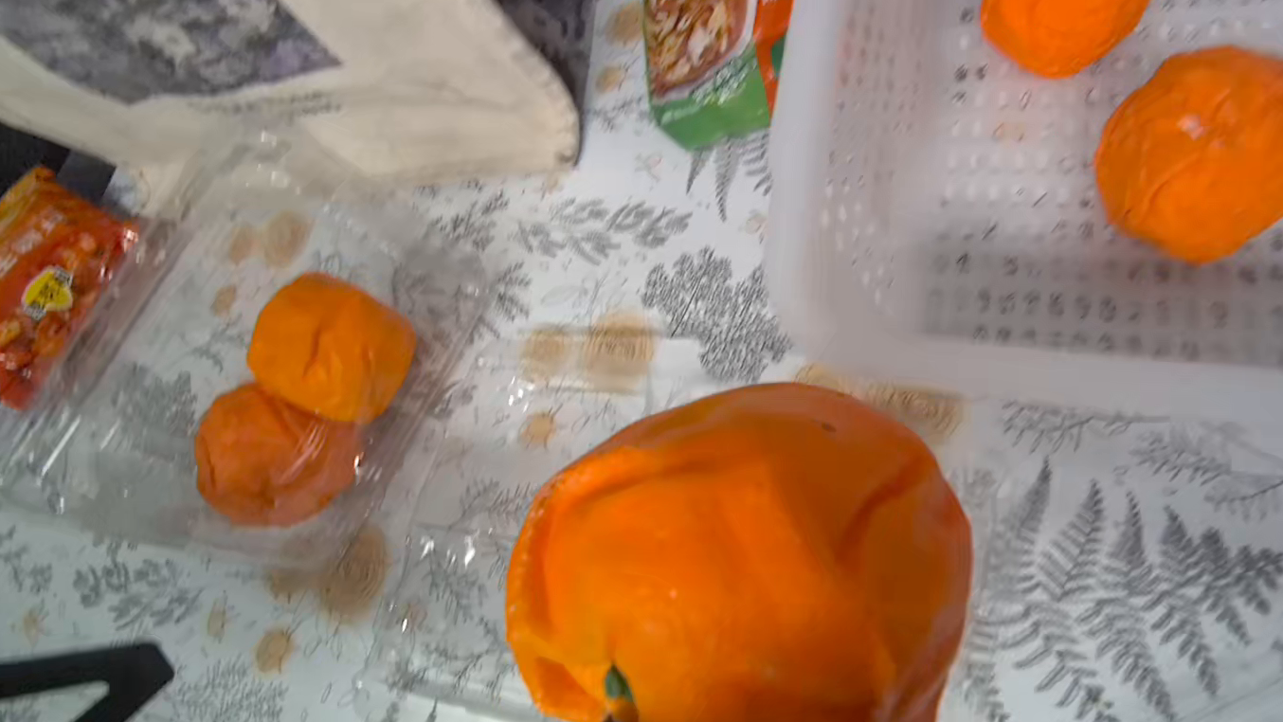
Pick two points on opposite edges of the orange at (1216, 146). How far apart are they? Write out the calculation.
Real size ≈ 6.1 cm
Edge pixels: (1151, 78), (1282, 215)
Size in pixels = √((1282 - 1151)² + (215 - 78)²) = 190 px
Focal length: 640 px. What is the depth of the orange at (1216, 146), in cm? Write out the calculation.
Distance from the camera = focal length · real size / size in pixels = 640 · 6.1 / 190 = 20.5 cm
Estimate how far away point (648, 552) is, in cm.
8.8
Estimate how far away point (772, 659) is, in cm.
8.2
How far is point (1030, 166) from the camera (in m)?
0.29
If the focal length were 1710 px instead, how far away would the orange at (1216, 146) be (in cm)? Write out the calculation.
Distance from the camera = focal length · real size / size in pixels = 1710 · 6.1 / 190 = 54.9 cm
